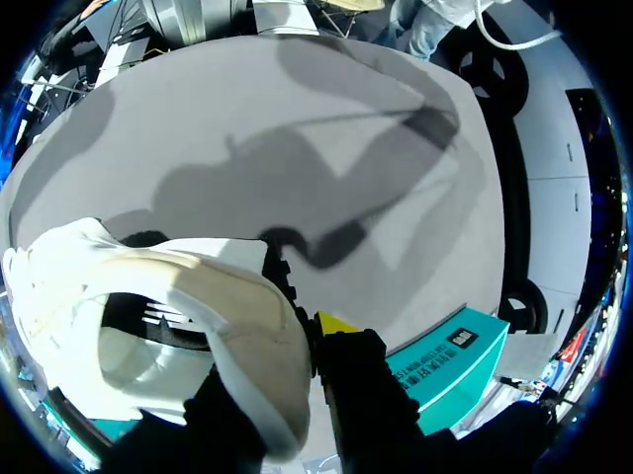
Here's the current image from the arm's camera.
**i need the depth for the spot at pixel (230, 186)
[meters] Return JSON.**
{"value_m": 0.241}

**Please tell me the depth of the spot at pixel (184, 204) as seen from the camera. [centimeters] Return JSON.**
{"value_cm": 22.5}

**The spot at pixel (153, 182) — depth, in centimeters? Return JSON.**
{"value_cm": 21.0}

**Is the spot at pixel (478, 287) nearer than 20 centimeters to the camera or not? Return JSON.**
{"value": false}

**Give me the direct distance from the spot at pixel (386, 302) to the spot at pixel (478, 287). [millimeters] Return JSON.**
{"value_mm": 328}

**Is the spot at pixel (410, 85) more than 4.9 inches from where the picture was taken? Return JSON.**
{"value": true}

